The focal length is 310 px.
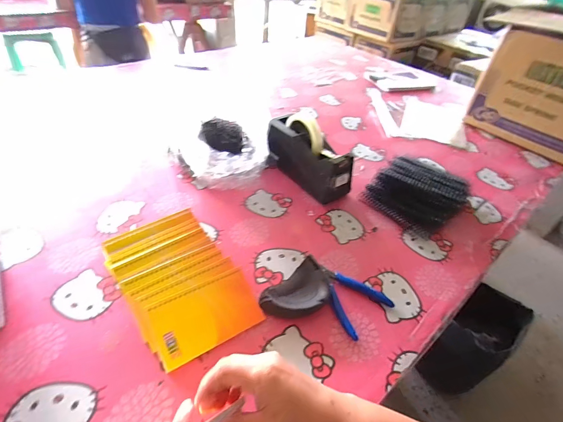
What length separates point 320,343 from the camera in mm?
401

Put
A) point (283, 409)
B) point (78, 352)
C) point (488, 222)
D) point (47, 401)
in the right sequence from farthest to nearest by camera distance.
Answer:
point (488, 222)
point (78, 352)
point (47, 401)
point (283, 409)

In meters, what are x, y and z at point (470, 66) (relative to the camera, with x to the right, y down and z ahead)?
(1.029, -0.784, 1.684)

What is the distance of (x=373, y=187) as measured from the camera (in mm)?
620

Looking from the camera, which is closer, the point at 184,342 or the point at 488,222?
the point at 184,342

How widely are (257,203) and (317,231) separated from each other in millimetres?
127

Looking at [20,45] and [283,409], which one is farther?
[20,45]

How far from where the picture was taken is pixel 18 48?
210.0 cm

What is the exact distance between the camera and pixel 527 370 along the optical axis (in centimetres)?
125.8

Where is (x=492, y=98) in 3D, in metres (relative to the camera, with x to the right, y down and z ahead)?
(0.577, -0.308, 0.847)

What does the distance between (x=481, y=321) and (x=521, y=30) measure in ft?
3.034

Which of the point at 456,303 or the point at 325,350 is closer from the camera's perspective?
the point at 325,350

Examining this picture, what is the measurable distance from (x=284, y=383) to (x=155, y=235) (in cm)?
28.8

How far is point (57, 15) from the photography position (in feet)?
5.187

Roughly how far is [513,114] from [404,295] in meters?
0.684

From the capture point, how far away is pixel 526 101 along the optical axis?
79.5cm

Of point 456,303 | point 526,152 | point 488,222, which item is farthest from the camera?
point 526,152

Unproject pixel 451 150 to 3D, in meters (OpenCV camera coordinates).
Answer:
(0.443, -0.158, 0.806)

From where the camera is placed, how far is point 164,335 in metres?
0.369

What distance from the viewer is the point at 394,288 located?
1.553 ft

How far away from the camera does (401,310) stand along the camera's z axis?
44.5 cm

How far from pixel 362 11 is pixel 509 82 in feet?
5.737

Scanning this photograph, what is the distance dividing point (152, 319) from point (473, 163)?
2.538 feet
